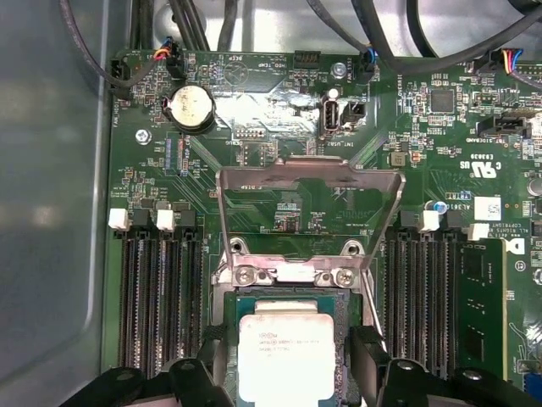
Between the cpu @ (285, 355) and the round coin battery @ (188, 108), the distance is 4.8 inches.
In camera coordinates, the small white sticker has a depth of 6.5 inches.
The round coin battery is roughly 1.0 inches across.
